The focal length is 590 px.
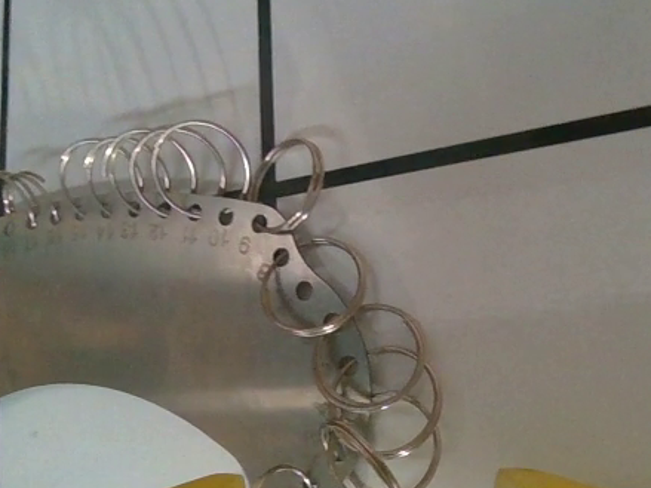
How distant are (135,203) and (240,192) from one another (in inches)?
1.36

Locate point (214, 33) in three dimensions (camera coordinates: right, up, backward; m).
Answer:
(-0.028, 0.054, -0.157)

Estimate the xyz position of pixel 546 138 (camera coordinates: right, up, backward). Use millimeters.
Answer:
(42, 20, -111)

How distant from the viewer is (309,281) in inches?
5.14

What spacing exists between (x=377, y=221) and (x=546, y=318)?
40 millimetres

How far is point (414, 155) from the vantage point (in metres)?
0.124

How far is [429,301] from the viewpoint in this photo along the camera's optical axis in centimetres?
11.7

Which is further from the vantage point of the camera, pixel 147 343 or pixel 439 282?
pixel 147 343

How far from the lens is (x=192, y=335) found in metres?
0.144

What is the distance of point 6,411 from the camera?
173 mm

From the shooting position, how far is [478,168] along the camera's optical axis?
117mm

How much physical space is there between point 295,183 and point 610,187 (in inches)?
2.64

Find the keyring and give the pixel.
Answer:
[106,324]

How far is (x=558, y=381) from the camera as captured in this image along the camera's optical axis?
10.3cm

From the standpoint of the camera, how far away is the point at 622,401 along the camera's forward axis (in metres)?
0.097

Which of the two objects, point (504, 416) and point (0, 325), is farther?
point (0, 325)

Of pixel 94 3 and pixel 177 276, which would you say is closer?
pixel 177 276
